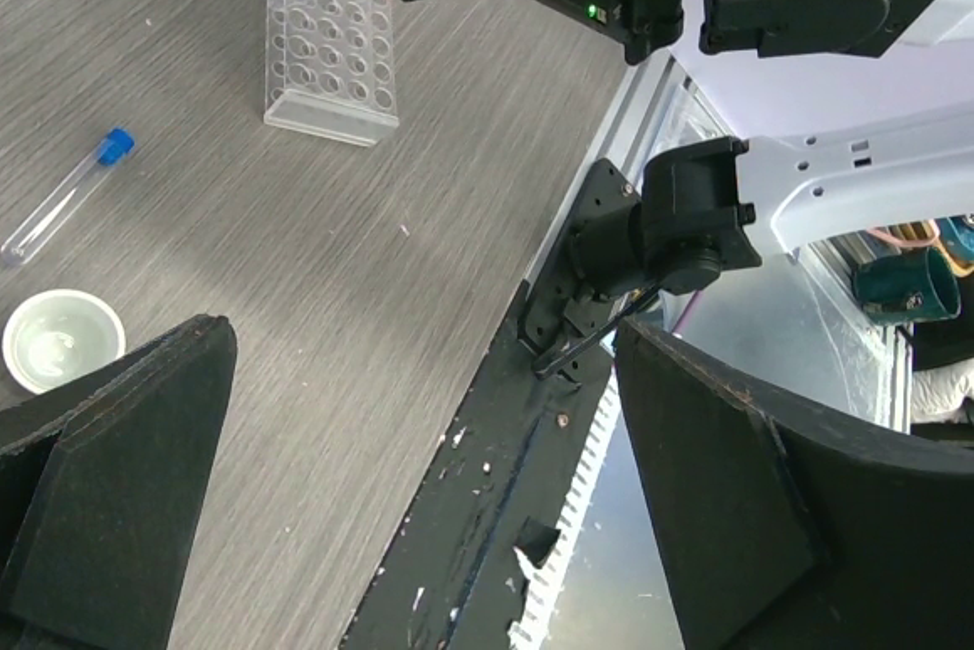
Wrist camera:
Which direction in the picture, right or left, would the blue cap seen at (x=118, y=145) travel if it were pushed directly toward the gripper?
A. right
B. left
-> A
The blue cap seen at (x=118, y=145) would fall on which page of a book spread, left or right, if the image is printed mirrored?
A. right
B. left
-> A
